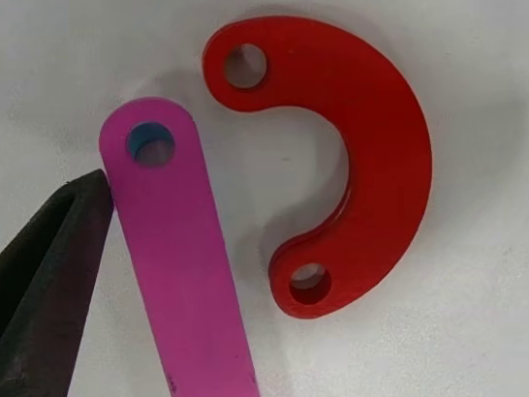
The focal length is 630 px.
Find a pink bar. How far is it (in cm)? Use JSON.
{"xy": [186, 310], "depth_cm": 13.5}
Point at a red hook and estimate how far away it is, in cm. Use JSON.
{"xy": [390, 160], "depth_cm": 14.1}
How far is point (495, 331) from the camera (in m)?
0.17
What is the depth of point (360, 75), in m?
0.13
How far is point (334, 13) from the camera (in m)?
0.14
